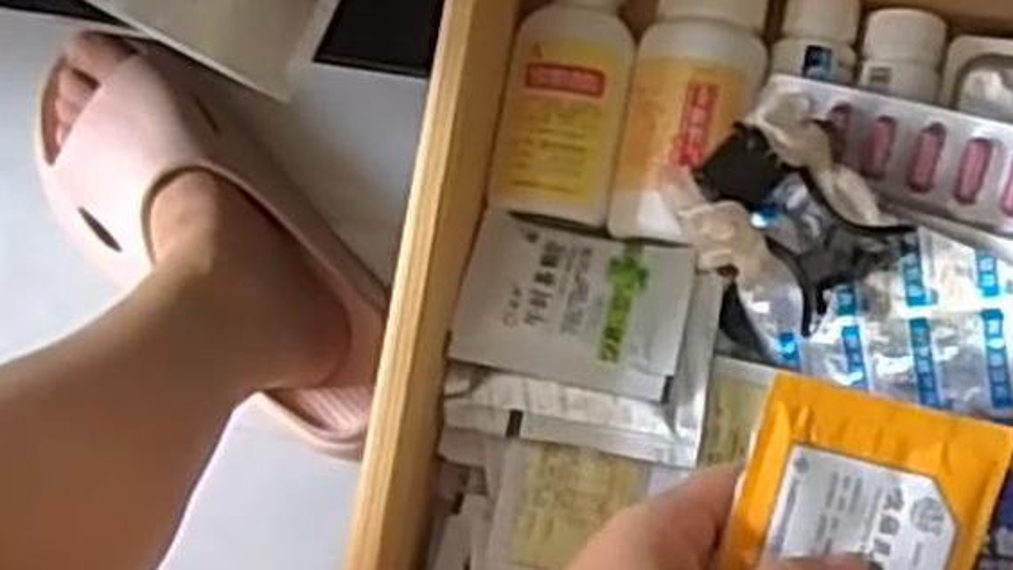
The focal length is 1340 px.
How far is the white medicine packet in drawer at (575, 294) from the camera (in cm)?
46.1
